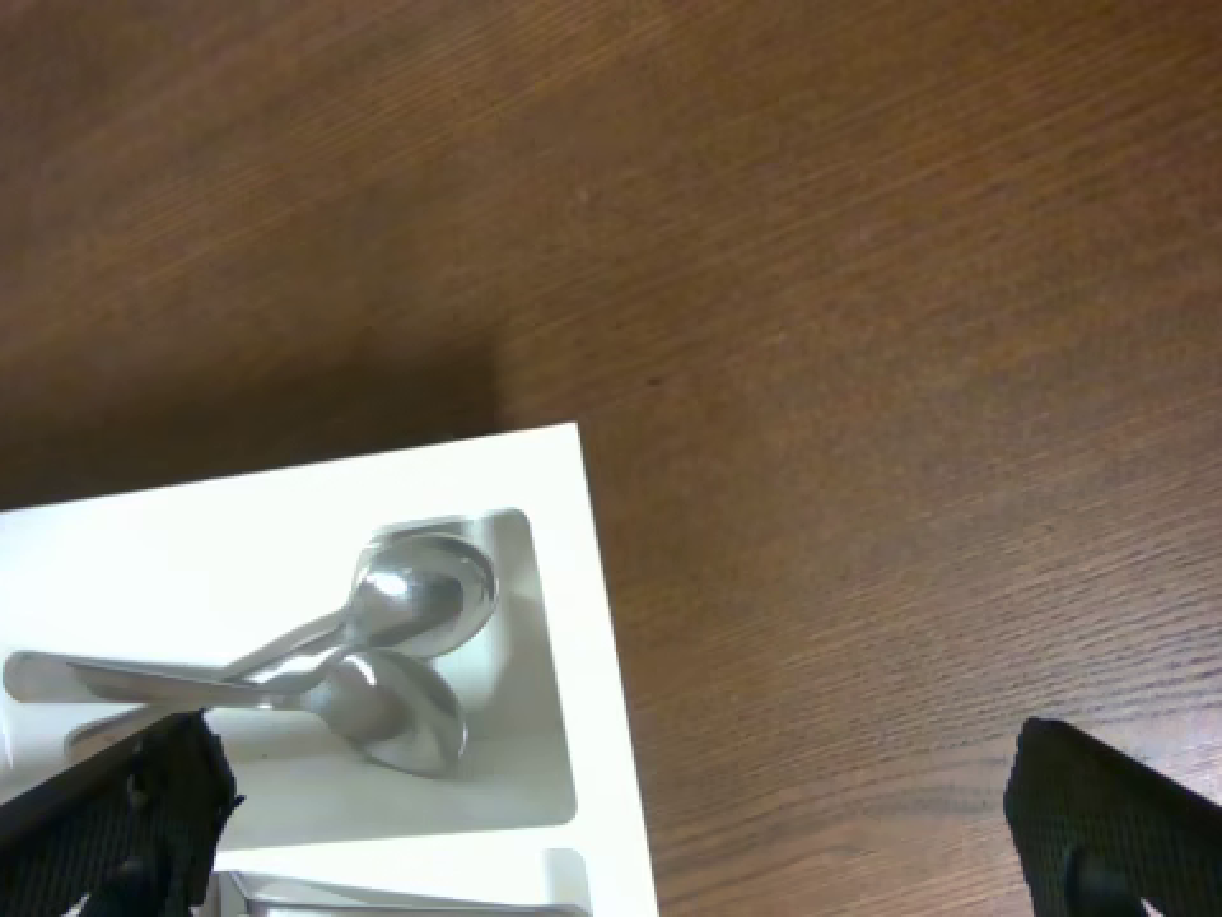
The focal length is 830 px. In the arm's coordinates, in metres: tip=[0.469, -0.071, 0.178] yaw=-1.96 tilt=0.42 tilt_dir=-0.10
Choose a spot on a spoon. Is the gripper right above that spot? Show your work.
Spoon: at (375, 691)
Spot straight below the gripper: (683, 546)
Error right in the picture: about -0.102 m
Error up in the picture: about -0.048 m
Picture right, in the arm's axes = (cos(yaw), sin(yaw)) = (cos(-1.96), sin(-1.96)) = (-0.379, -0.925)
Picture up, in the arm's axes = (-sin(yaw), cos(yaw)) = (0.925, -0.379)
Move = error right * picture right + error up * picture up = -0.102 * (-0.379, -0.925) + (-0.048) * (0.925, -0.379) = (-0.006, 0.113) m
New position = tip + move = (0.469, -0.071) + (-0.006, 0.113) = (0.463, 0.042) m
Distance to move = sqrt((-0.006)^2 + 0.113^2) = 0.113 m
Lined up (within 0.02 m)? 0.113 >= 0.02, so no
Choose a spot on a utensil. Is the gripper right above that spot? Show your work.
Utensil: at (421, 607)
Spot straight below the gripper: (683, 546)
Error right in the picture: about -0.085 m
Error up in the picture: about -0.020 m
Picture right, in the arm's axes = (cos(yaw), sin(yaw)) = (cos(-1.96), sin(-1.96)) = (-0.379, -0.925)
Picture up, in the arm's axes = (-sin(yaw), cos(yaw)) = (0.925, -0.379)
Move = error right * picture right + error up * picture up = -0.085 * (-0.379, -0.925) + (-0.020) * (0.925, -0.379) = (0.014, 0.086) m
New position = tip + move = (0.469, -0.071) + (0.014, 0.086) = (0.483, 0.015) m
Distance to move = sqrt(0.014^2 + 0.086^2) = 0.087 m
Lined up (within 0.02 m)? 0.087 >= 0.02, so no
